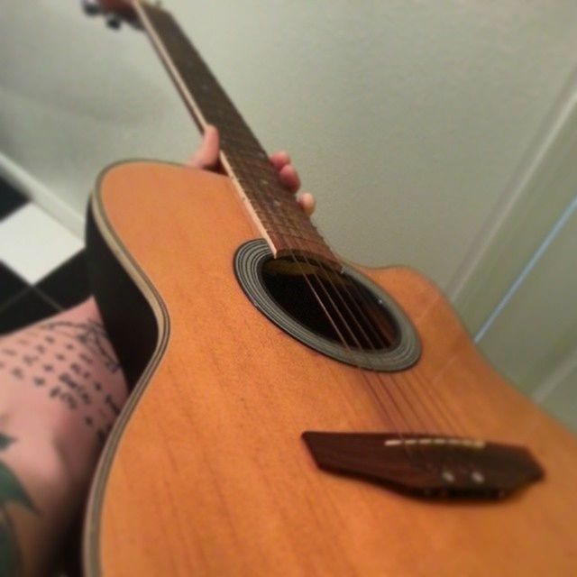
When you look at this picture and think about how far things are from the camera, which would you say is nearer, the guitar bridge or the sound hole near (343, 303)?
A) the guitar bridge
B) the sound hole

A)

Please tell me how long the sound hole near (343, 303) is.
A) 13 in
B) 7 in

B)

